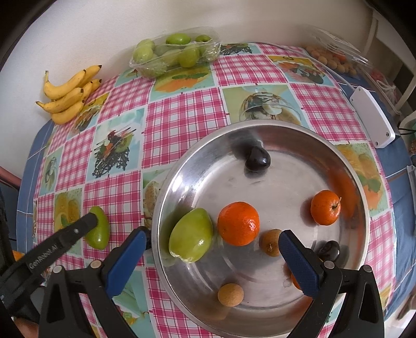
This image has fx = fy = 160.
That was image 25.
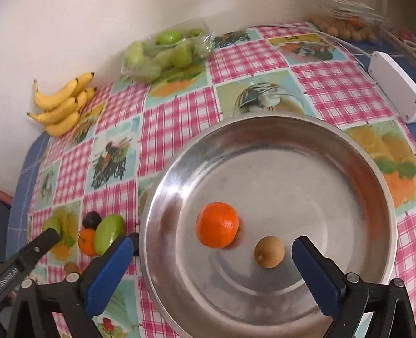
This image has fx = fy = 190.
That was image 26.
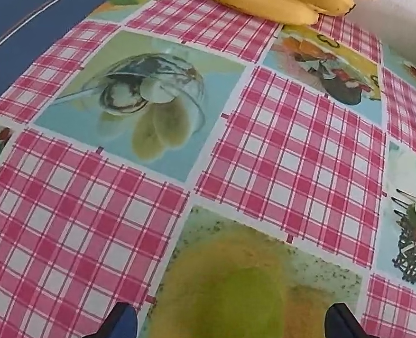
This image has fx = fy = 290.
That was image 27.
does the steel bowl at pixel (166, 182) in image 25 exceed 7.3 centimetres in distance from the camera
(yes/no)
Yes.

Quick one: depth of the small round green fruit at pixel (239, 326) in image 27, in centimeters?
10.2

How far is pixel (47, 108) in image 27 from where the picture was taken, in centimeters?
17.8

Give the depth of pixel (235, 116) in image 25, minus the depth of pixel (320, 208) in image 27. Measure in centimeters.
3.2

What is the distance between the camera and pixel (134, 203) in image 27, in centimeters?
15.3

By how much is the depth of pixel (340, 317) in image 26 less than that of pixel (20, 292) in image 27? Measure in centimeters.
8.1

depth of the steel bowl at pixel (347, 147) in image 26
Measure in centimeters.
14.1

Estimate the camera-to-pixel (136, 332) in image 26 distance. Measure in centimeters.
14.7

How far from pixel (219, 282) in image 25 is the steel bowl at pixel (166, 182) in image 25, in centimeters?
11.7

